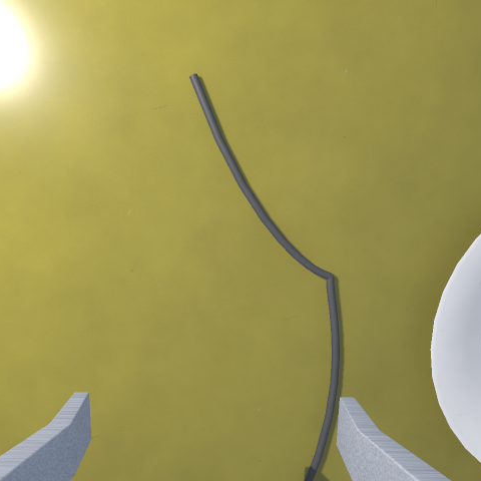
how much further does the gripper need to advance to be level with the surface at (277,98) 13 cm.
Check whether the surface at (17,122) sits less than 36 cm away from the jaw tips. Yes.
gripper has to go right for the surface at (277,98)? Yes.
